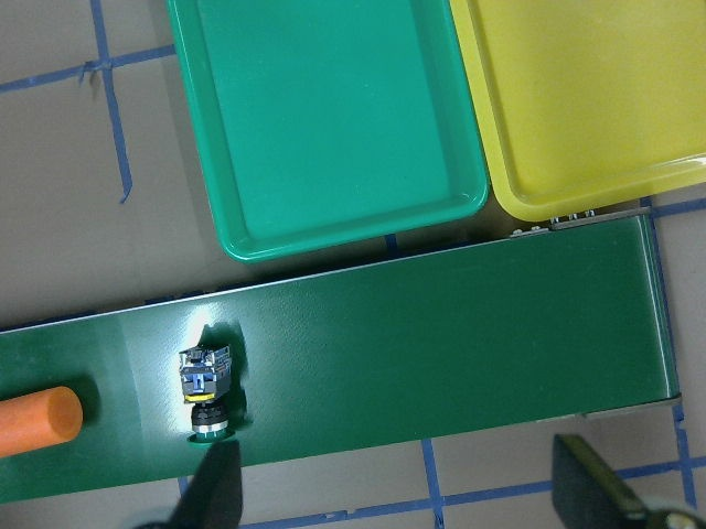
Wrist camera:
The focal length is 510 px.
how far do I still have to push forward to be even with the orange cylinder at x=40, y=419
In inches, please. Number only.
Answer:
9.4
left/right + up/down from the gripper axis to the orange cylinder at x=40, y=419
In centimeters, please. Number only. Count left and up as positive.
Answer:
26.5, -9.4
